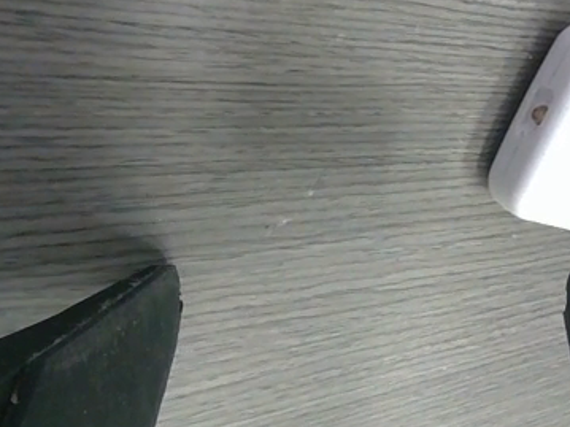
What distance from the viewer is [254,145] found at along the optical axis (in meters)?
0.149

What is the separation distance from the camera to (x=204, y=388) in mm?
177

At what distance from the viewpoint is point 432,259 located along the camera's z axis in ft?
0.632

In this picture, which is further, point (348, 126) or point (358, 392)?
point (358, 392)

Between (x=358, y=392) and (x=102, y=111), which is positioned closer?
(x=102, y=111)

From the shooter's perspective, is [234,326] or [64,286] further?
[234,326]

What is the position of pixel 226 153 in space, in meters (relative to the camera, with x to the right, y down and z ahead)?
(-0.012, -0.013, 0.148)

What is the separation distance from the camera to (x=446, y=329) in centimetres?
21.2

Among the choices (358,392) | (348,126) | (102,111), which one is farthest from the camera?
(358,392)

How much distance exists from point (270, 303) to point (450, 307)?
0.210 feet

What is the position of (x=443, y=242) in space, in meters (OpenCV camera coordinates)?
(0.045, 0.008, 0.191)

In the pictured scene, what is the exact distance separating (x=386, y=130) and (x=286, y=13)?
41mm

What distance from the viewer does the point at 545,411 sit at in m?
0.267

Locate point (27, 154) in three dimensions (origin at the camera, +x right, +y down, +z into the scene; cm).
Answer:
(-4.6, -1.1, 13.1)

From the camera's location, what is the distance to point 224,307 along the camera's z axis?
6.61 inches

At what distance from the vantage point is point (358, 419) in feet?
0.698

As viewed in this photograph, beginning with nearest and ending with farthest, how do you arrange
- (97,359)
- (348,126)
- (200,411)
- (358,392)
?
(97,359) → (348,126) → (200,411) → (358,392)

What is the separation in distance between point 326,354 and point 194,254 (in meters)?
0.056

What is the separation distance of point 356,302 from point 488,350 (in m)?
0.068

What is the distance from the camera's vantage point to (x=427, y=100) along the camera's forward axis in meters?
0.164

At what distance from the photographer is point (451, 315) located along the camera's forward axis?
20.9cm

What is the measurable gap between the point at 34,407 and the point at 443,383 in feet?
0.524

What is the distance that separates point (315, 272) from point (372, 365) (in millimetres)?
46
